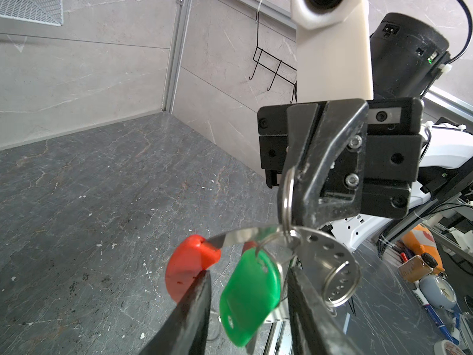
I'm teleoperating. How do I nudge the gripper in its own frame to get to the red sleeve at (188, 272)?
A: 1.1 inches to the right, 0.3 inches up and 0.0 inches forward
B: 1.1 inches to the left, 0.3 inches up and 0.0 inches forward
B
